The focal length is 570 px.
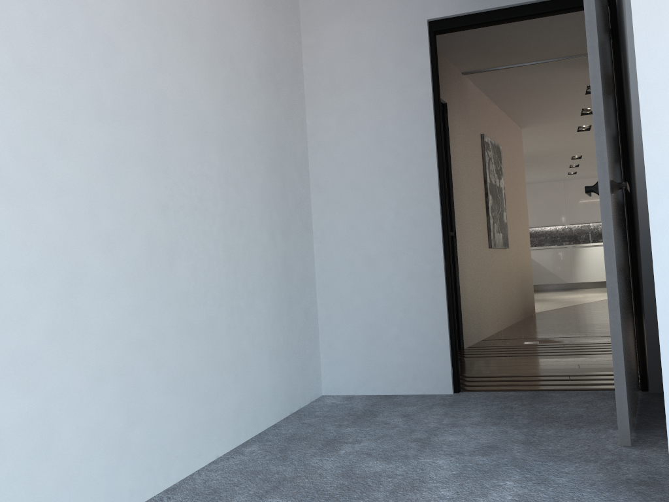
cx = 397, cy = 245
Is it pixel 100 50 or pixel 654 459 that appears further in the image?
pixel 654 459

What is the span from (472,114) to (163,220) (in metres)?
4.07

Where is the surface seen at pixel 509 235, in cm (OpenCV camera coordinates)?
(129, -11, 666)

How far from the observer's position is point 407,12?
327 centimetres

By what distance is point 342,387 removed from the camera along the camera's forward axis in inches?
130

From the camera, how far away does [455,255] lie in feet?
16.0

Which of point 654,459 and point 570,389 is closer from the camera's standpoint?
point 654,459

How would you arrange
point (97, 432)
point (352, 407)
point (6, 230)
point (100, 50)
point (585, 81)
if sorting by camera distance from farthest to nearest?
point (585, 81) > point (352, 407) > point (100, 50) > point (97, 432) > point (6, 230)

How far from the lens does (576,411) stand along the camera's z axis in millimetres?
2630

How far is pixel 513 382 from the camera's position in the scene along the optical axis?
3348 mm

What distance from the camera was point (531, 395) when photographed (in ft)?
9.82

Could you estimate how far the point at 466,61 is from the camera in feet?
16.8

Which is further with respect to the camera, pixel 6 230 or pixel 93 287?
pixel 93 287

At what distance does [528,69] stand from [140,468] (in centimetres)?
476

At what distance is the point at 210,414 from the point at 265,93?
5.18ft

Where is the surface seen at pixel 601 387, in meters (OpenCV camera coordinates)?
(1.09, 0.76, 3.07)

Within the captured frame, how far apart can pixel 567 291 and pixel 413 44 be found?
9.77 metres

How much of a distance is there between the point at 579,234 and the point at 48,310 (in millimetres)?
13012

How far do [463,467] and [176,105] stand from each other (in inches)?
66.9

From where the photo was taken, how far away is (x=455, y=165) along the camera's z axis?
4982mm

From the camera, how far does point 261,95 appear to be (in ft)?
9.42

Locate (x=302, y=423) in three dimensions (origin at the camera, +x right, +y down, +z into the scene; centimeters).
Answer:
(-45, 85, 274)

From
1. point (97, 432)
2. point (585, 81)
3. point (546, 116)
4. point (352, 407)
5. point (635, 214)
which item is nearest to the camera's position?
point (97, 432)
